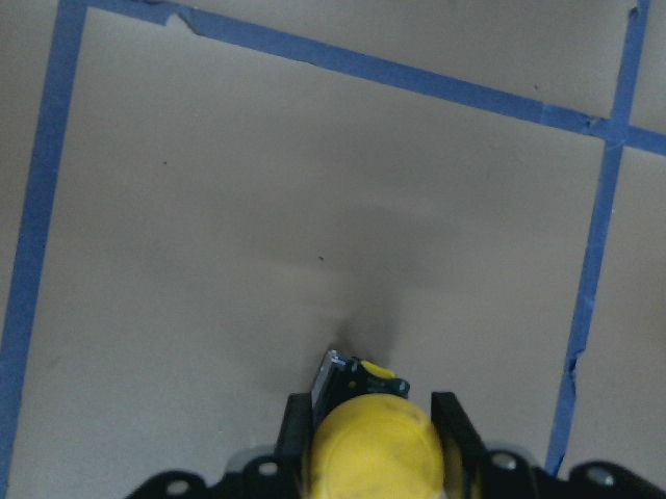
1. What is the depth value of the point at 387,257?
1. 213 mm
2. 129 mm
1
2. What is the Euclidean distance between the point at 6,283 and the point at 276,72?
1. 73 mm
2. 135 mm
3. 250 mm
2
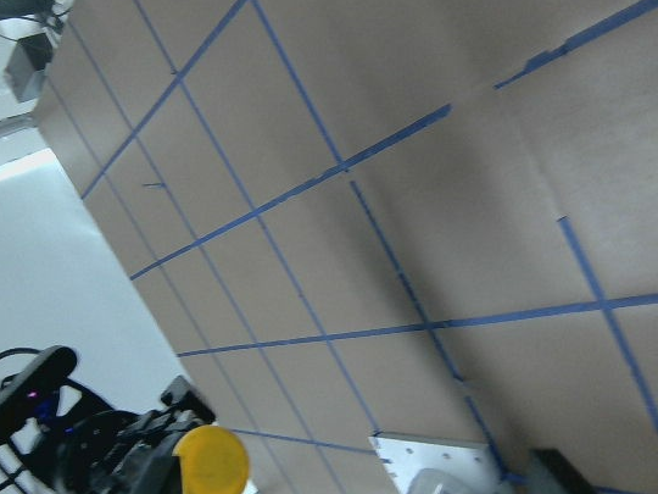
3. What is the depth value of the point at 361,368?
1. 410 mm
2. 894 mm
2
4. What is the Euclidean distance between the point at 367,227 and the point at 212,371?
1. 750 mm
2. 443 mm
1
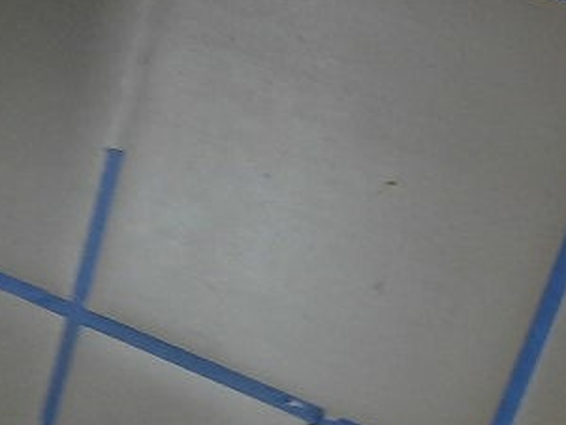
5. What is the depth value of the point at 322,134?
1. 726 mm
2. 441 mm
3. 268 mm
2
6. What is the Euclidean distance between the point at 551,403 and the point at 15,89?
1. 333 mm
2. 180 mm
1
